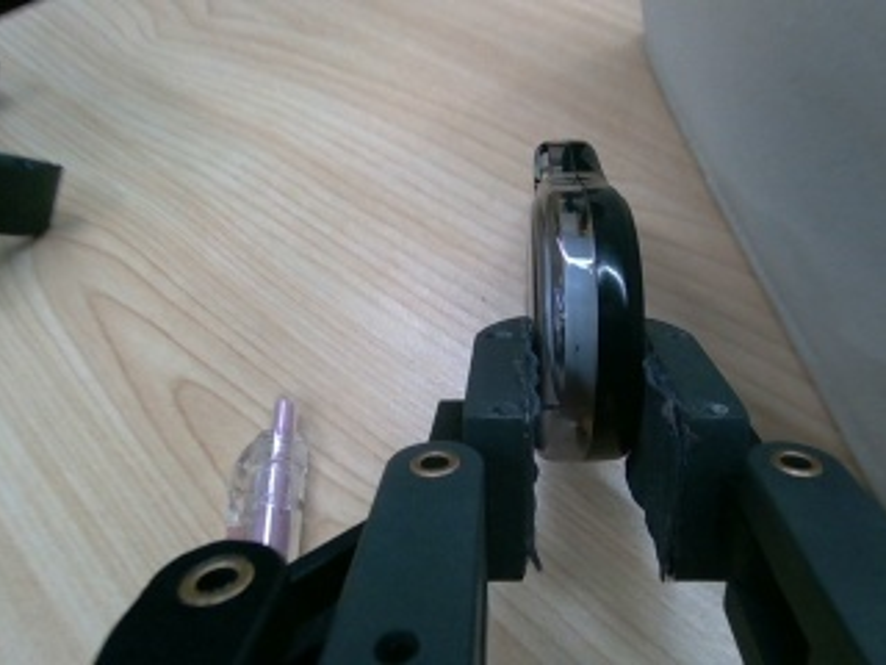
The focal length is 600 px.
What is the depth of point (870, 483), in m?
0.13
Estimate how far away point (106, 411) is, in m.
0.15
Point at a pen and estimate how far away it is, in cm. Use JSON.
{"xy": [264, 519], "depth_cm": 12.3}
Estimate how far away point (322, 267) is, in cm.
17.6
